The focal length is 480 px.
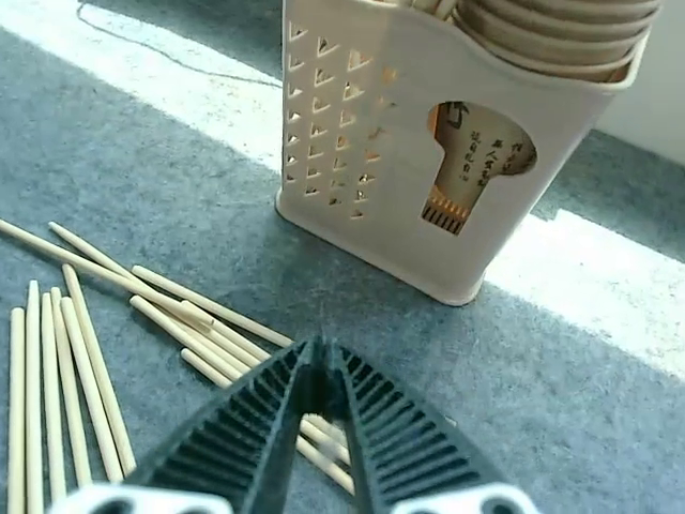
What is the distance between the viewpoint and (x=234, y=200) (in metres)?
0.315

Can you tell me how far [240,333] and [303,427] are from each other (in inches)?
2.42

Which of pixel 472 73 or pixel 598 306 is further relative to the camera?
pixel 598 306

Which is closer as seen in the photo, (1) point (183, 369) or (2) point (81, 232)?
(1) point (183, 369)

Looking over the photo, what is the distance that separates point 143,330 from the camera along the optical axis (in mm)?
254

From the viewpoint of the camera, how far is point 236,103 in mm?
370

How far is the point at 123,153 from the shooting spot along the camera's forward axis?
1.054ft

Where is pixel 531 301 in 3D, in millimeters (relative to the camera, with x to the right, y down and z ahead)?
(112, 28, 307)

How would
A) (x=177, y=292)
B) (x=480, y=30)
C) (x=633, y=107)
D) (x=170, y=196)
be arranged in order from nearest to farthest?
(x=480, y=30) < (x=177, y=292) < (x=170, y=196) < (x=633, y=107)

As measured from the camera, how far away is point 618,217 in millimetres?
366

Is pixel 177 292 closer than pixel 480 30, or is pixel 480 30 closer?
pixel 480 30

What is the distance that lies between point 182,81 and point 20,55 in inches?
4.72

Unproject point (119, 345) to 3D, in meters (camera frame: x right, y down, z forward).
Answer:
(-0.121, 0.045, 0.248)

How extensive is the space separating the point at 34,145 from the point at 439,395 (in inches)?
11.69

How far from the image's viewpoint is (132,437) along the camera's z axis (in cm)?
22.3

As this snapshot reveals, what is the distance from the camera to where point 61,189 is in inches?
11.68

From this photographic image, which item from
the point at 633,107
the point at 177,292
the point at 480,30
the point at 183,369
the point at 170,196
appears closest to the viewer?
the point at 480,30

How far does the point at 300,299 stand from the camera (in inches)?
11.03

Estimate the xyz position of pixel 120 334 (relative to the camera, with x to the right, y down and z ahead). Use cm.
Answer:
(-12.1, 4.0, 25.1)

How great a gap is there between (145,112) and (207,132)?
4.6cm

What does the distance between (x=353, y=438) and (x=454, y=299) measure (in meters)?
0.206

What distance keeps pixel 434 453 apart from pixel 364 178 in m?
0.189

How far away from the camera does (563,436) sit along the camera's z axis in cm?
25.8
